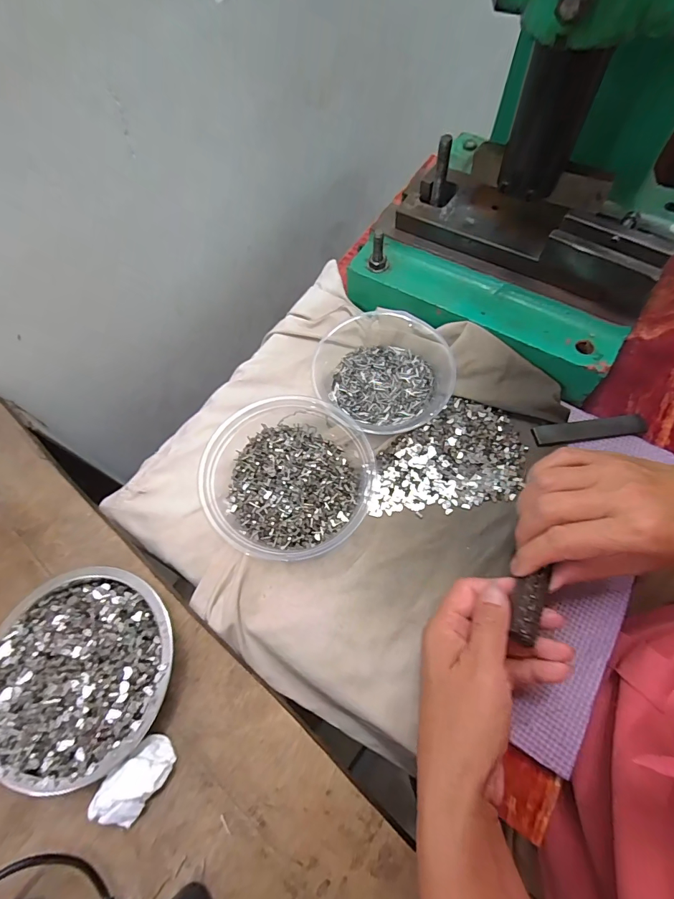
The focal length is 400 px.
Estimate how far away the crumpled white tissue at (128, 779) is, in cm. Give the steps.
Edges: (166, 736), (98, 824)
True span ≈ 6.6 cm
Span in the image = √((166 - 98)² + (824 - 736)²) = 111 px
Distance = focal length × true span / span in the image = 400 × 6.6 / 111 = 23.8 cm
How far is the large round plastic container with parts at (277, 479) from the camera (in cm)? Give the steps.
Edges: (198, 475), (377, 475)
True span ≈ 14.7 cm
Span in the image = 377 - 198 = 179 px
Distance = focal length × true span / span in the image = 400 × 14.7 / 179 = 32.8 cm
